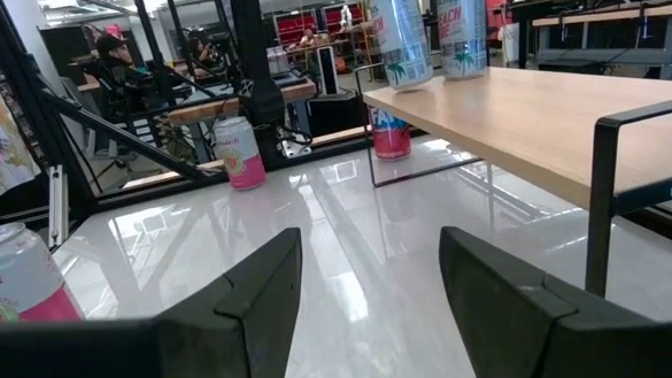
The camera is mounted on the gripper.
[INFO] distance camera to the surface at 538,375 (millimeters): 64
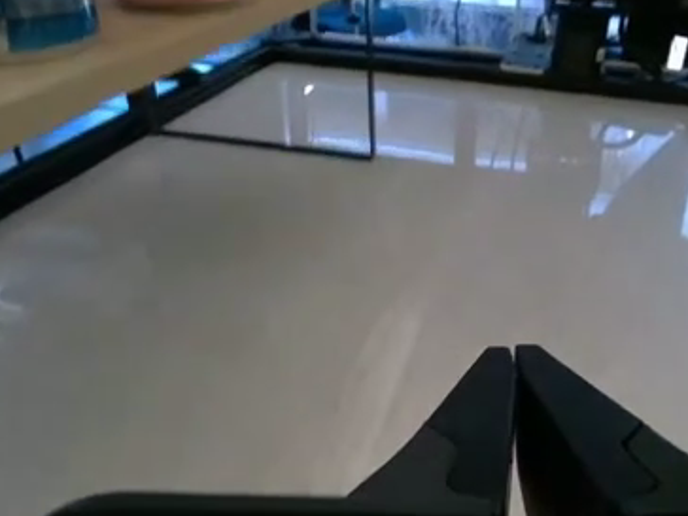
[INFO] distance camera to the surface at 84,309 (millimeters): 351
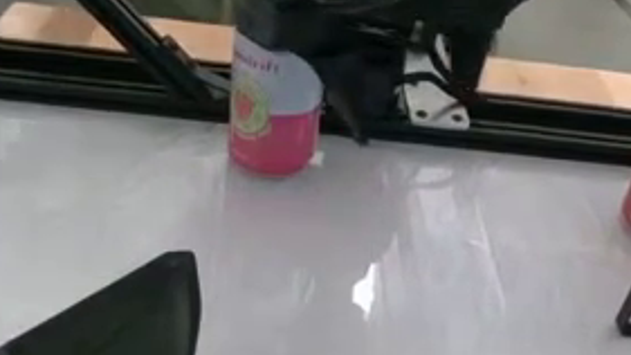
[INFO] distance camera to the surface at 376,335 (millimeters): 427
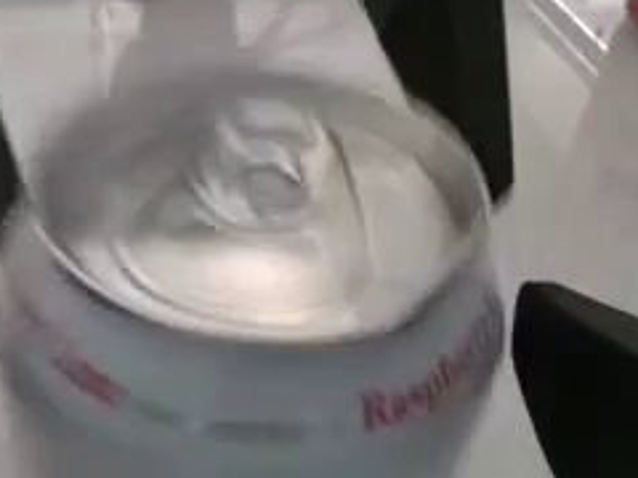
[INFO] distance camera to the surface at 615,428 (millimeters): 94
